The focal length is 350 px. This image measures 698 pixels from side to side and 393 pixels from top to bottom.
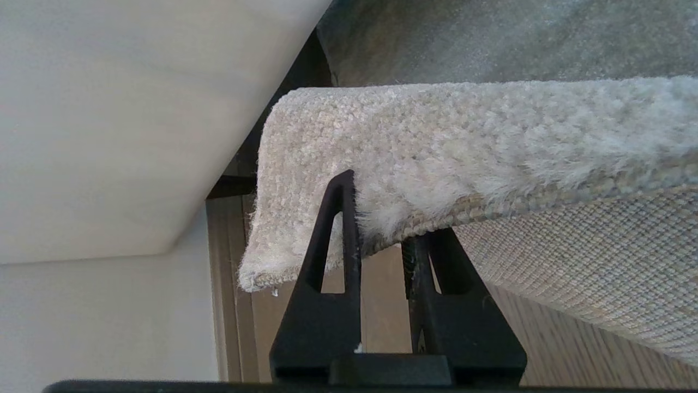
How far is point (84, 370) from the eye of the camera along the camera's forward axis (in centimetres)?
59.3
